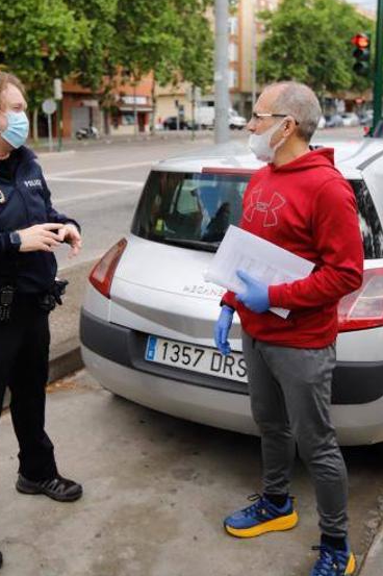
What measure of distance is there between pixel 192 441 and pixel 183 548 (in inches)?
34.6

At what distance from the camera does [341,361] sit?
2.71 metres

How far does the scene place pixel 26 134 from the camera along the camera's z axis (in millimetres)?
2345

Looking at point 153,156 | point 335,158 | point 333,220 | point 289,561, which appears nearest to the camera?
point 333,220

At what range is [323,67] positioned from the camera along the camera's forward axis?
193ft

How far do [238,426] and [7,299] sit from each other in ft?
4.02

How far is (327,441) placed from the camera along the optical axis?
2359 millimetres

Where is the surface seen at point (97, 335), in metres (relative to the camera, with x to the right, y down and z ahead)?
(-0.48, 0.24, 3.29)

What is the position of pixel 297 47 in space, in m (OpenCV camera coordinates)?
(9.66, -21.94, 57.78)

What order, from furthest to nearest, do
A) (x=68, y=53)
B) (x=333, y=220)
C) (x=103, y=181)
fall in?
(x=68, y=53)
(x=103, y=181)
(x=333, y=220)

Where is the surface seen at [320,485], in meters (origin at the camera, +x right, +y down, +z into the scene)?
(0.46, 0.70, 2.40)

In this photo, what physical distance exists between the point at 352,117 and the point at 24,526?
74.0 meters

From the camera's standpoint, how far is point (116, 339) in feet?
10.4

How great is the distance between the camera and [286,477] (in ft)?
9.08

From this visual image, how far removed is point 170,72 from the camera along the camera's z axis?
4127 centimetres

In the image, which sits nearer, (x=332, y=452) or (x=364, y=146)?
(x=332, y=452)

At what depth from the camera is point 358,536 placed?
2783mm

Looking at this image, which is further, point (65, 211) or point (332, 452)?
point (65, 211)

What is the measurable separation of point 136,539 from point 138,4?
35.3 meters

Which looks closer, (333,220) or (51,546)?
(333,220)

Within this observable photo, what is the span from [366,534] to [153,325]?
125cm

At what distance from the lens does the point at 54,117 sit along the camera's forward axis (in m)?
41.7

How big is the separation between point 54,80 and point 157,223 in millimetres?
28388
